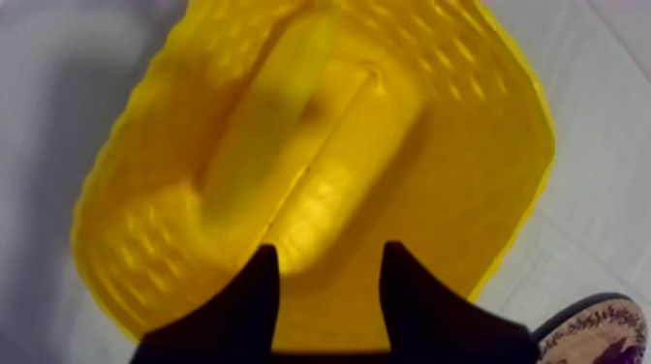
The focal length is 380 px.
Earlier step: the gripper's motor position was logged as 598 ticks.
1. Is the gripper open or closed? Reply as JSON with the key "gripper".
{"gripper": "open"}
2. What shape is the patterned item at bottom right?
Rounded at the end
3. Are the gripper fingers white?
No, the gripper fingers are black.
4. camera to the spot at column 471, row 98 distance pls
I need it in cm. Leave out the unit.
21.9
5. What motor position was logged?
598 ticks
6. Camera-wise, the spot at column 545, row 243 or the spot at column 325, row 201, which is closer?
spot at column 325, row 201
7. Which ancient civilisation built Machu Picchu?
Machu Picchu was built by the Inca.
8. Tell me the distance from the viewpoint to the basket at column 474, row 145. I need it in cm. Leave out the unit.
21.7
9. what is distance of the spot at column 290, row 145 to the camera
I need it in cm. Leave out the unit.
25.2
